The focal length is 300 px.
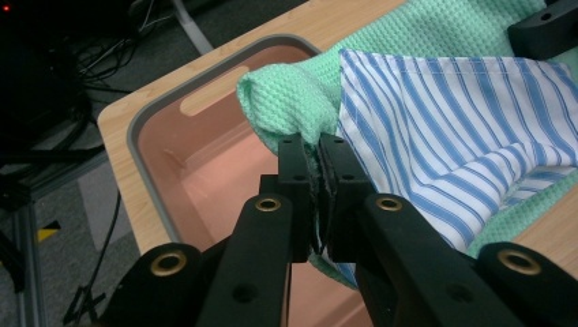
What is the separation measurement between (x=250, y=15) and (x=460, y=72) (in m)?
1.699

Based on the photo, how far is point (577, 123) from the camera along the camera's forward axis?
0.130 meters

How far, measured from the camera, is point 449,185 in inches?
4.42

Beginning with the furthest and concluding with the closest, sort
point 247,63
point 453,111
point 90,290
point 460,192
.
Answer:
point 90,290 → point 247,63 → point 453,111 → point 460,192

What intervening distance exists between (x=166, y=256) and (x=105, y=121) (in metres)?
0.419

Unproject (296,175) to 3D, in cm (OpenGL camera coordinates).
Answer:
(0.2, -0.3, -8.4)

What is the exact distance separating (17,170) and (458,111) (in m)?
1.584

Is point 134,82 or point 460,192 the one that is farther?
point 134,82

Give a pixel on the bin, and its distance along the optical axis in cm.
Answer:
(184, 169), 33.8 cm

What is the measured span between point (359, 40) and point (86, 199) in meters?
1.303

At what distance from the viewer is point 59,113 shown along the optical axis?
130.5 cm

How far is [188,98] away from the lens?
300 millimetres

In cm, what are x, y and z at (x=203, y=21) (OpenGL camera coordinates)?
(-47.9, 80.2, -165.4)

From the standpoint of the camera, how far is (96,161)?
1225 mm

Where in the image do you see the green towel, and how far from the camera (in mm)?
(293, 96), 107 mm

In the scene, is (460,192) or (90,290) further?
(90,290)

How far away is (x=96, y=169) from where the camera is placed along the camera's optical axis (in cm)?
120.4

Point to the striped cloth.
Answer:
(442, 128)

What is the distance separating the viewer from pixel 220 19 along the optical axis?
1.637 meters

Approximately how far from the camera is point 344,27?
0.432m
